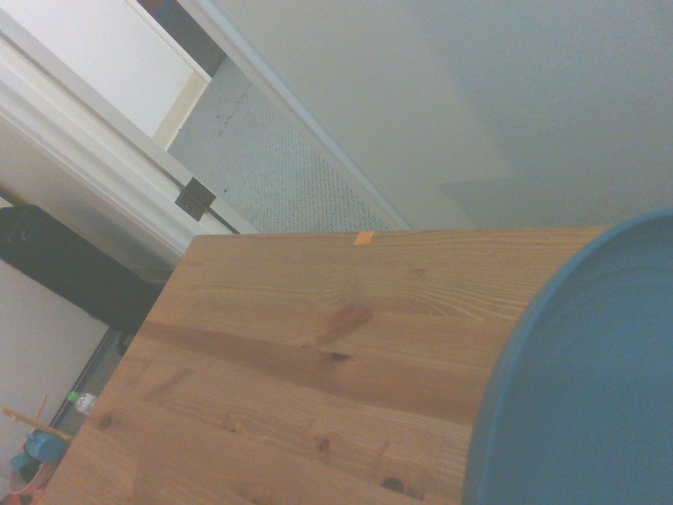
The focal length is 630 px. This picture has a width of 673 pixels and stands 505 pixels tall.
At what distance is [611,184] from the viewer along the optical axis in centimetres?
88.8

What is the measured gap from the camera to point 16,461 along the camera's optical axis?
2158 millimetres

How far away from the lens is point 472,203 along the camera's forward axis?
42.45 inches

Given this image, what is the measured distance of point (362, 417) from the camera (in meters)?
0.51

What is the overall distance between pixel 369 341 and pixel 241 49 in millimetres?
587

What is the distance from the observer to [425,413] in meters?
0.47

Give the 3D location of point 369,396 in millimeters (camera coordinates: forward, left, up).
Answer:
(512, -29, -109)

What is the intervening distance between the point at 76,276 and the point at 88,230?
1.087 ft

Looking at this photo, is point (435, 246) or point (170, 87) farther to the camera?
point (170, 87)

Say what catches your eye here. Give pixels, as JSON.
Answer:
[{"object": "plate", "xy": [589, 390]}]

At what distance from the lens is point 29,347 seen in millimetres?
2254

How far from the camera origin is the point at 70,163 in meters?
1.82

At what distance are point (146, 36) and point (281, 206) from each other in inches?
64.90

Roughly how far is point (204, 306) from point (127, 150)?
51.68 inches

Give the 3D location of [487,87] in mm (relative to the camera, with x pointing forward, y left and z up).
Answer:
(823, -197, 222)

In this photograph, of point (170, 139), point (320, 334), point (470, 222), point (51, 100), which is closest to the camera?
point (320, 334)

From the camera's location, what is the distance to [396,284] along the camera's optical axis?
56.5 centimetres

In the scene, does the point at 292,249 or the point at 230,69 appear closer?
the point at 292,249
